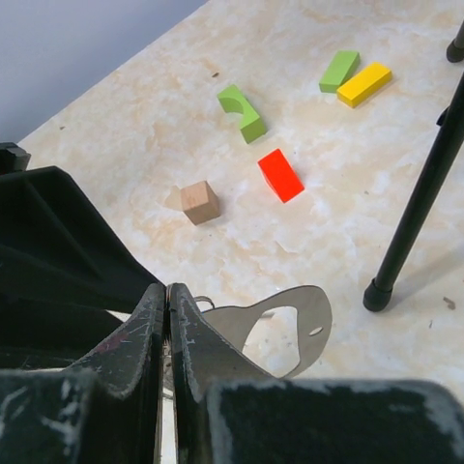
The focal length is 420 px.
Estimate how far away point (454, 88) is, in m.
0.395
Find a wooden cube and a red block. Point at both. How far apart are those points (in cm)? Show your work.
Wooden cube: at (199, 198), depth ~ 42.6 cm
Red block: at (278, 173), depth ~ 41.1 cm
Gap in the image plane ~ 8.1 cm
Depth gap = 42.6 - 41.1 = 1.5 cm
Straight-line distance = sqrt(gap in the image plane**2 + depth gap**2) = sqrt(8.1**2 + 1.5**2) = 8.2 cm
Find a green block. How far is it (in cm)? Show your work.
Position in the image: (344, 65)
Edge pixels: (327, 92), (352, 51)
Apparent size = sqrt((352 - 327)**2 + (92 - 51)**2) = 48 px
Actual size ~ 5.4 cm
Depth = focal length * actual size / apparent size = 420 * 5.4 / 48 = 47.2 cm
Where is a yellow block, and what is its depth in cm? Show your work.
Position in the image: (372, 77)
Edge pixels: (342, 101), (386, 67)
Apparent size = sqrt((386 - 342)**2 + (101 - 67)**2) = 56 px
Actual size ~ 5.5 cm
Depth = focal length * actual size / apparent size = 420 * 5.5 / 56 = 41.2 cm
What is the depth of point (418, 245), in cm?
33.9
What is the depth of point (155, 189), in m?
0.506
